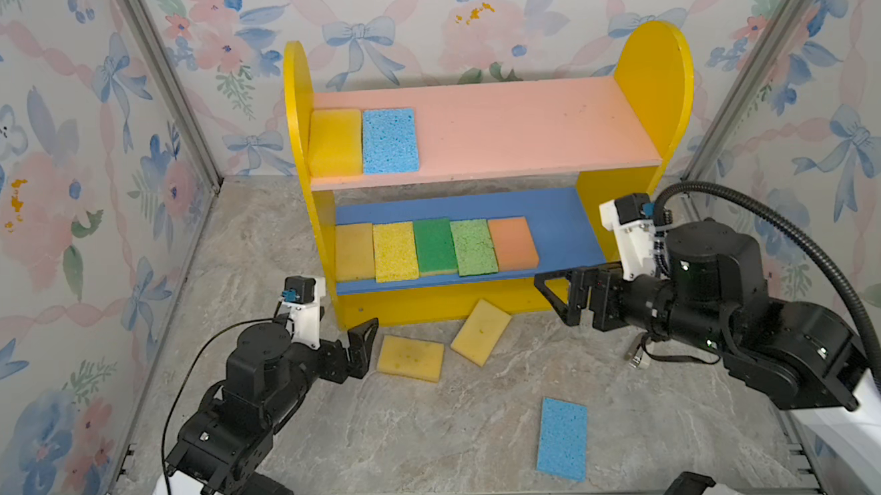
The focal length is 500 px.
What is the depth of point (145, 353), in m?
0.978
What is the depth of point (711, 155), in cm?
116.0
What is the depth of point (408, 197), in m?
1.201
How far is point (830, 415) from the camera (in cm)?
39.6
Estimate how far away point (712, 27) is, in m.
0.967
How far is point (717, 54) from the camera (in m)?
1.008
